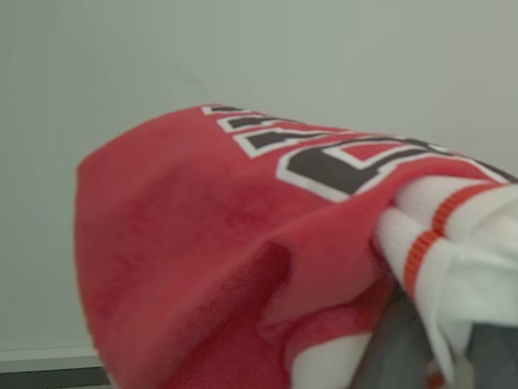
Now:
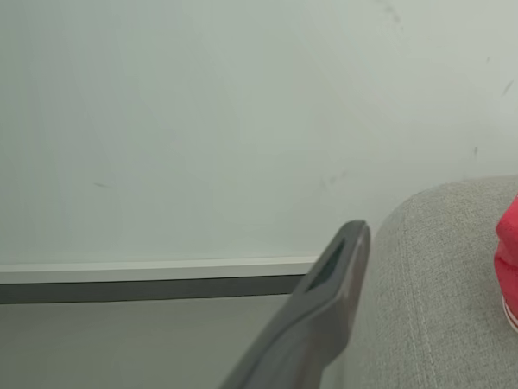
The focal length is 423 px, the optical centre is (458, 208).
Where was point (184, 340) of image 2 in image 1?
out of view
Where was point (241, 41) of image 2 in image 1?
[52, 130]
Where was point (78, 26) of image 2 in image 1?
out of view
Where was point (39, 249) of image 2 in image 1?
out of view
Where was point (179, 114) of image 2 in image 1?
out of view
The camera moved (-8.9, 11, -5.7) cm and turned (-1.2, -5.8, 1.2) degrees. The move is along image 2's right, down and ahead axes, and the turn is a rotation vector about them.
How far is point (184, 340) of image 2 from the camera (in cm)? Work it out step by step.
Same point in image 1: out of view, so can't triangulate
Depth by eye ≈ 55.6 cm
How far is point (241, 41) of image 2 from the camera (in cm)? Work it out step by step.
Same point in image 1: (52, 130)
Lens distortion: too large to triangulate
Depth by eye ≈ 45.5 cm
